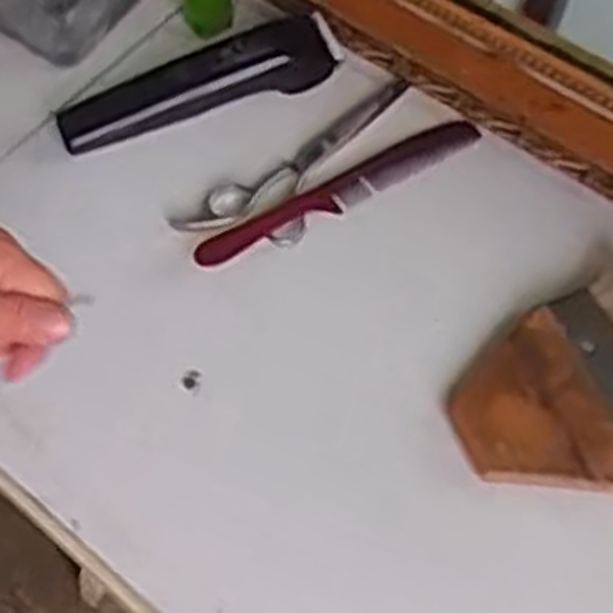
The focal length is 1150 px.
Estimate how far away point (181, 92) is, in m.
0.67
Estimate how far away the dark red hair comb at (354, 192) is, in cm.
65.5
